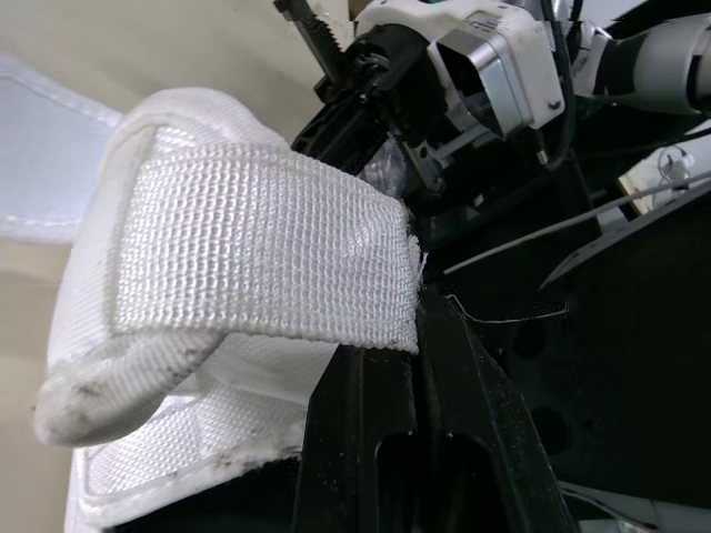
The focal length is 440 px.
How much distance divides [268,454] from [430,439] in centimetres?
6.0

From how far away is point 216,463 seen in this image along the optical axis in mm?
106

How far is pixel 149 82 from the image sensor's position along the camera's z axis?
0.197 metres

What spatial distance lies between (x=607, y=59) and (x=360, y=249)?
1.064ft

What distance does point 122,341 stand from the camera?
58mm

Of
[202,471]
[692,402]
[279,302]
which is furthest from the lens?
[692,402]

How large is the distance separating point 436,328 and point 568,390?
26.4cm

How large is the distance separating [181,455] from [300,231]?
0.264 ft

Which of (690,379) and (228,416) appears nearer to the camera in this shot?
(228,416)

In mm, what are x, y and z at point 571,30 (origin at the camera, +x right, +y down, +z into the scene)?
(143, -158, 288)

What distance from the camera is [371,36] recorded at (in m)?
0.211

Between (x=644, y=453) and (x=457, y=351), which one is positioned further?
(x=644, y=453)

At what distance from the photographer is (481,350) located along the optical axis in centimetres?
7.0

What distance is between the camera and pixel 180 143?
6.9cm

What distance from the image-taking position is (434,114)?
205 millimetres

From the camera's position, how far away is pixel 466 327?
7.4 cm

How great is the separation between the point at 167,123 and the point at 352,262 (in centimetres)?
3.9

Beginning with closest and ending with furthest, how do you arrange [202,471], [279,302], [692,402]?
[279,302]
[202,471]
[692,402]

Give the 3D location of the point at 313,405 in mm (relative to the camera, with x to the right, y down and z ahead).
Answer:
(-6, 20, 62)

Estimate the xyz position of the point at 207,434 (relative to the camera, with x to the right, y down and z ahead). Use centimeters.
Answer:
(-3.8, 4.3, 11.0)

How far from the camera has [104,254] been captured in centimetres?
6.2

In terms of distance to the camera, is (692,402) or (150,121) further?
(692,402)

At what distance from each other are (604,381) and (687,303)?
2.59 inches
